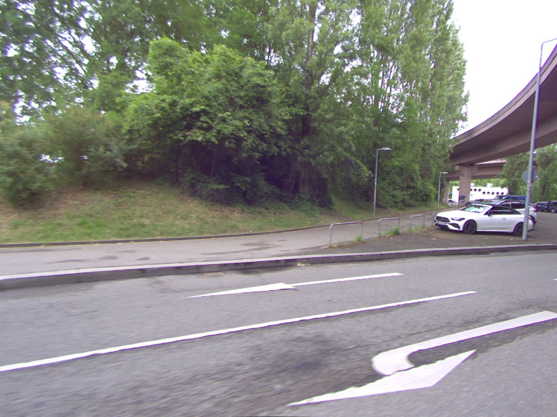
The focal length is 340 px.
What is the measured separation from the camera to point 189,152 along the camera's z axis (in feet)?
47.9

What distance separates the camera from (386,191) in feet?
99.6

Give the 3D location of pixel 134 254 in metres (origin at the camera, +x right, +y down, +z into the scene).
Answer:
(-3.11, 0.94, 7.33)

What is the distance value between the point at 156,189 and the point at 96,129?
8.84ft

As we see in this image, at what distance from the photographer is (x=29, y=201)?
9.82 meters

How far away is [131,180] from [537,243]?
15.9 meters

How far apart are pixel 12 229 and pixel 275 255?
6676 mm

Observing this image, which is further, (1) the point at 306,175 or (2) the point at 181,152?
(1) the point at 306,175

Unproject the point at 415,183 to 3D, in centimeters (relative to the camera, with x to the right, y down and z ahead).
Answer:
(1307, -230, 3281)

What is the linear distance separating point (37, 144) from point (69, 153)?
1.43 metres

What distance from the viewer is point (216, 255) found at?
25.4 ft

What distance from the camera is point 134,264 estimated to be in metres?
6.66

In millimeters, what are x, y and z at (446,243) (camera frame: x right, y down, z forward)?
(5849, 1167, 11991)

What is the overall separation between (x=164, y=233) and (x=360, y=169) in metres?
12.2

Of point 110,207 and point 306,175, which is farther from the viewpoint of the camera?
point 306,175

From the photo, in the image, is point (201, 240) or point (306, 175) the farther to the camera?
point (306, 175)

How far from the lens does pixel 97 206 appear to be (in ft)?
33.6

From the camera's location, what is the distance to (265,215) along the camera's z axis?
14200 millimetres

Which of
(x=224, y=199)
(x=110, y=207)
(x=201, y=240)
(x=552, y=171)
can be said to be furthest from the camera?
(x=552, y=171)

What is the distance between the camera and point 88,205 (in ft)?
33.4

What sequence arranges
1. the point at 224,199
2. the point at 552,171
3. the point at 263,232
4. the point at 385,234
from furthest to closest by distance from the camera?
1. the point at 552,171
2. the point at 224,199
3. the point at 385,234
4. the point at 263,232

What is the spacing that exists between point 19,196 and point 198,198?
544 centimetres

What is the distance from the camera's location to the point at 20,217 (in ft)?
29.7
